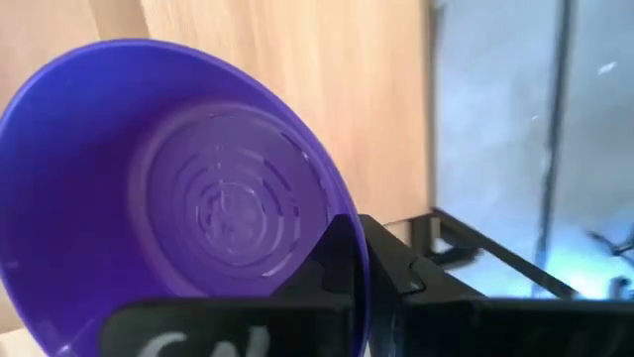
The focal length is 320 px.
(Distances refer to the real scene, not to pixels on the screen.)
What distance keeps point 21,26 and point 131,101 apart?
0.197 m

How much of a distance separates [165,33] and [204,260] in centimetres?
18.2

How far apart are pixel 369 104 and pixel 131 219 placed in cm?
20.5

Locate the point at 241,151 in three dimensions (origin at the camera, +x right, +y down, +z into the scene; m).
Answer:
(-0.031, -0.011, 0.128)

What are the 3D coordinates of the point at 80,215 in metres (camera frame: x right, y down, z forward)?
(-0.092, 0.014, 0.123)

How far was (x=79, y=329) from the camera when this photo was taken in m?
0.118

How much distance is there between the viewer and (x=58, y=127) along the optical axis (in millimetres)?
104

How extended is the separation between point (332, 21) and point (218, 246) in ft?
0.668

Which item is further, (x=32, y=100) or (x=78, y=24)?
(x=78, y=24)

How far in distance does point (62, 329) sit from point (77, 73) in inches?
3.54

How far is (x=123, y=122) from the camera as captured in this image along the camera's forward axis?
11.8cm

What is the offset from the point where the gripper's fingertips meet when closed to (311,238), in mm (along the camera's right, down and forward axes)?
(-13, 6, 24)

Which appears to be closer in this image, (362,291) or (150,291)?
(362,291)

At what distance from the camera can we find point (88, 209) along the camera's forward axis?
0.125 metres

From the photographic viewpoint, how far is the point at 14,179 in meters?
0.102

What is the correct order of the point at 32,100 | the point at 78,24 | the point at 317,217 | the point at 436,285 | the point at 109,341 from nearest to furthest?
the point at 109,341 < the point at 436,285 < the point at 32,100 < the point at 317,217 < the point at 78,24

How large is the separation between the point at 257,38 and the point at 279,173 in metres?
0.163

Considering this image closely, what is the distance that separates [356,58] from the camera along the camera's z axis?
268mm

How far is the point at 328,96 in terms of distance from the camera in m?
0.267

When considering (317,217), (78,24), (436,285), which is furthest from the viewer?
(78,24)

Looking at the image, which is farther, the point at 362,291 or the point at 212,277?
the point at 212,277

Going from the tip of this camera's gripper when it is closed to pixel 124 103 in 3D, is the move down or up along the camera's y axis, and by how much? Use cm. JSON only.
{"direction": "up", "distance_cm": 4.4}

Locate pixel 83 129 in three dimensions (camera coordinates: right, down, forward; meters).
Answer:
(-0.081, -0.017, 0.110)

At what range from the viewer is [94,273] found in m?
0.126

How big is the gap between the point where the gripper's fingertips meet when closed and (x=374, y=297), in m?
0.039

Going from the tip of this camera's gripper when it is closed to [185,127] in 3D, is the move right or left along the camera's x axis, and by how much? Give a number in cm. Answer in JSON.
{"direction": "left", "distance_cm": 6.4}

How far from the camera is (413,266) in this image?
2.68 inches
